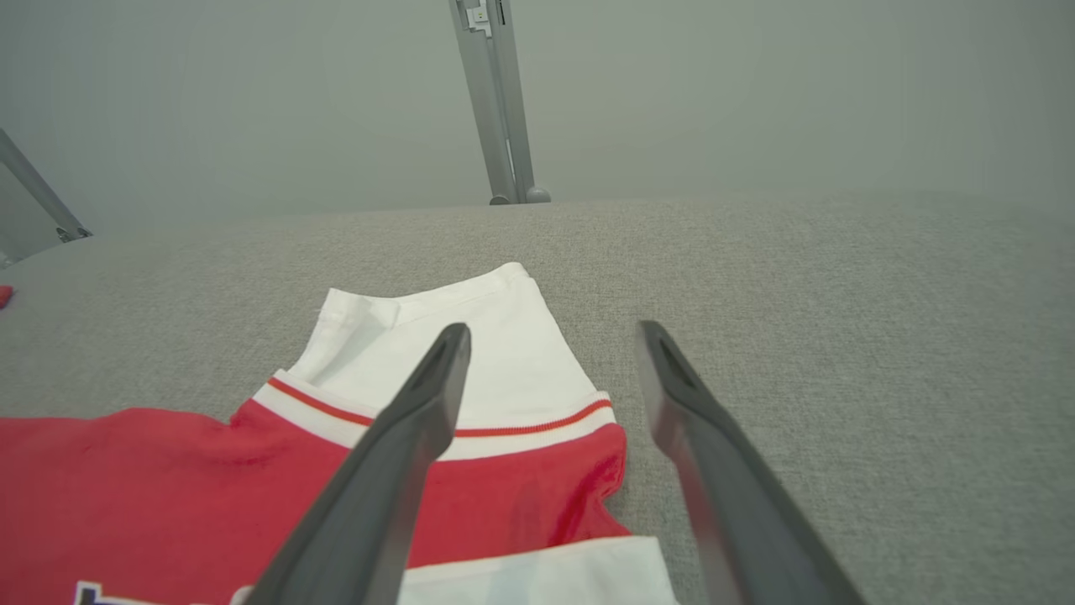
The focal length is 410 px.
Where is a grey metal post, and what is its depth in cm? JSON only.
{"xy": [483, 28], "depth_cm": 51.8}
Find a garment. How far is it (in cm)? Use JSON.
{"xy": [158, 498], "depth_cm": 16.6}
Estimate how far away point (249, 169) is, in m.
0.69
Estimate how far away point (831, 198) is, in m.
0.30
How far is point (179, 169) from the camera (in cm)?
71.5
